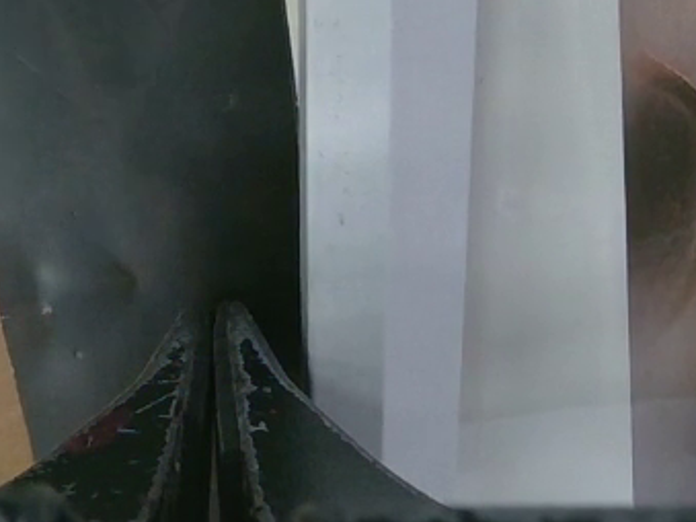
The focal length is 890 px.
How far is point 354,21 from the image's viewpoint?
0.11 meters

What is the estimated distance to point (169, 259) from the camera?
0.484 feet

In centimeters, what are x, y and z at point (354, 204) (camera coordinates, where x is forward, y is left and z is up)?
(11.5, 0.0, 0.7)

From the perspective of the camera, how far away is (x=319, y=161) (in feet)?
0.37

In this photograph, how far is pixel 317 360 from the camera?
0.401 feet

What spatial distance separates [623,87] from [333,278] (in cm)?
5.8

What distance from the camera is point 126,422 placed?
0.305ft

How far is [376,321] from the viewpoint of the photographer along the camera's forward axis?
121mm

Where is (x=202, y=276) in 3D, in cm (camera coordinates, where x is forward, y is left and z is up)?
(14.9, 2.5, -0.3)

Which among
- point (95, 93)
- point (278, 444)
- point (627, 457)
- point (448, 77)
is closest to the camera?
point (278, 444)

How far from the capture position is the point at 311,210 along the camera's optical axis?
0.376 ft

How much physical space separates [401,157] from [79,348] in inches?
2.76

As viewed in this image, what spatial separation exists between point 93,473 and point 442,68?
67 mm

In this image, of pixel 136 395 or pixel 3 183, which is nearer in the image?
pixel 136 395

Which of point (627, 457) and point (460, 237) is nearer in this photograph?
point (460, 237)

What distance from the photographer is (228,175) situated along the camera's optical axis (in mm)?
144

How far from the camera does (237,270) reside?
14.9 cm

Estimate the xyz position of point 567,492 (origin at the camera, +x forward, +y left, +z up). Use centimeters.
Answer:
(16.6, -3.8, -4.1)

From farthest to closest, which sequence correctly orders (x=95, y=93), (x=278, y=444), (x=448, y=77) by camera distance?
(x=95, y=93)
(x=448, y=77)
(x=278, y=444)

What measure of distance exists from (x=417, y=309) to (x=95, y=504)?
0.06 meters

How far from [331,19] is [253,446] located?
0.168 ft

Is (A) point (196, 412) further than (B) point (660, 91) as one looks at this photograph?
No
